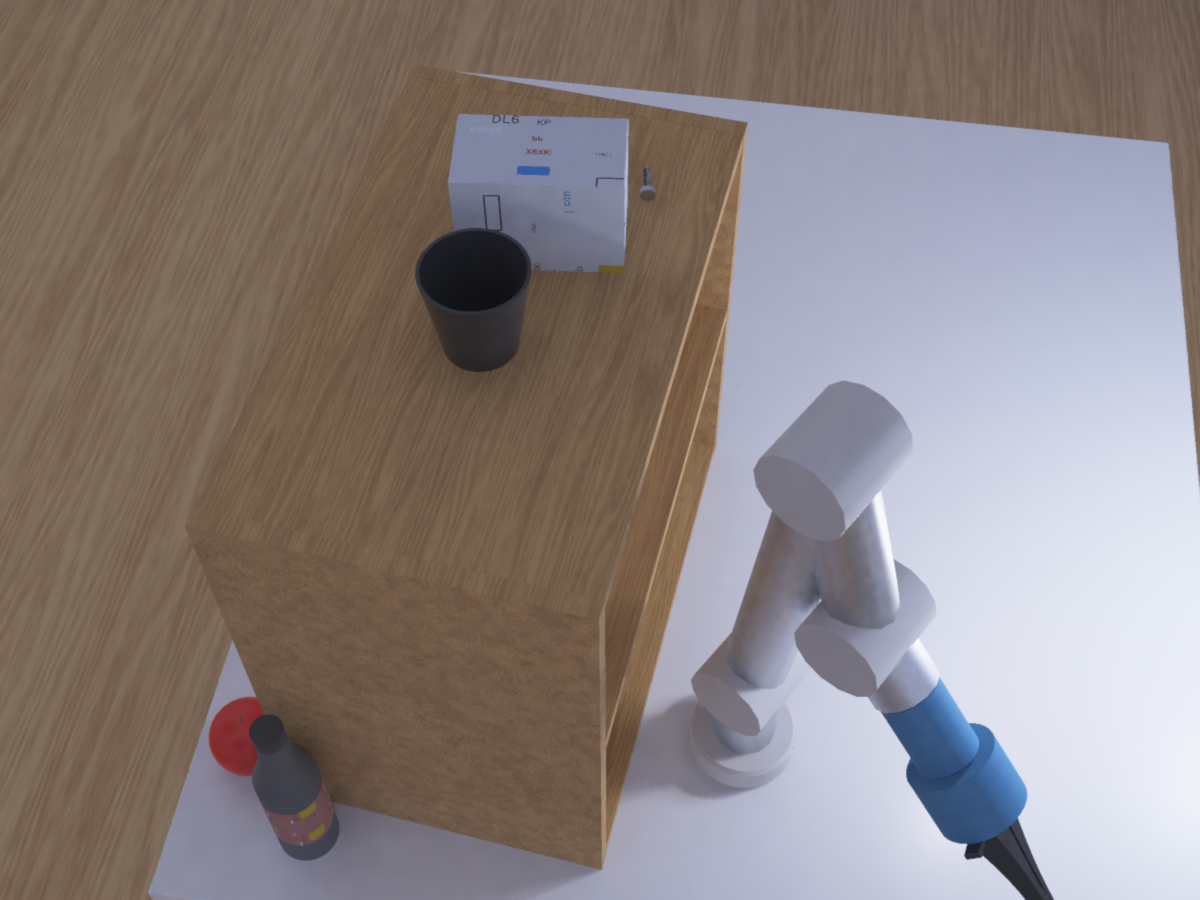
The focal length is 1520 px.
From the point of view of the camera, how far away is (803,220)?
1.984 metres

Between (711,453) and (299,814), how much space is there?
0.628 metres

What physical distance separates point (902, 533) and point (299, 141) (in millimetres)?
2005

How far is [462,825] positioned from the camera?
1481 mm

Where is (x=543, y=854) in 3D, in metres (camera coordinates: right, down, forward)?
(-0.055, 0.395, 1.487)

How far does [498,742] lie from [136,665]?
4.689 feet

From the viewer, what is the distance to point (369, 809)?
4.962 feet

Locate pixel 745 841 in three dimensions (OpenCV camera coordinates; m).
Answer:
(0.143, 0.384, 1.496)

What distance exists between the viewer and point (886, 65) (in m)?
3.409

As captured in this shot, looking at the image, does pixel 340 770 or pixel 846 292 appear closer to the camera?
pixel 340 770

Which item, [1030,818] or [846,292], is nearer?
[1030,818]

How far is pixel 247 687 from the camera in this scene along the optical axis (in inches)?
62.84

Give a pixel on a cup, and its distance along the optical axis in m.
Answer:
[475,285], 1.220 m

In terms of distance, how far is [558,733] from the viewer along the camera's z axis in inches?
49.23

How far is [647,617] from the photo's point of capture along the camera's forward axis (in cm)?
162.4

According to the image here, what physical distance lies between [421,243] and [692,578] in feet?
1.820

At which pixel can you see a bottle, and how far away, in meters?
(292,792), 1.369 meters

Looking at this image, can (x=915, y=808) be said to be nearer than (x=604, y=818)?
No

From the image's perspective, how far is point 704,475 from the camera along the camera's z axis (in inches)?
68.12
